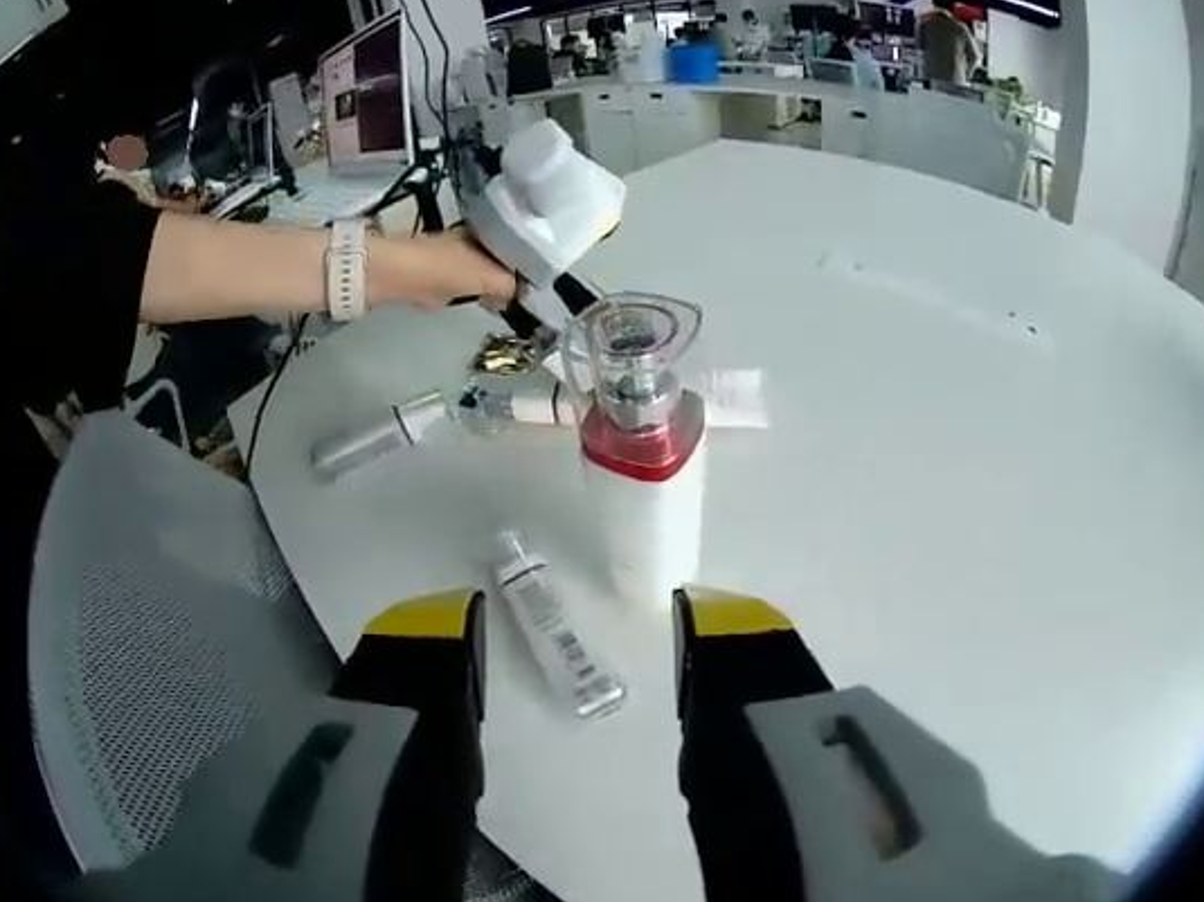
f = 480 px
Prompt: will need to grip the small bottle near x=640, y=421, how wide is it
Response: 4.3 centimetres.

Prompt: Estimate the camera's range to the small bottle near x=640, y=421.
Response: 14.7 centimetres.

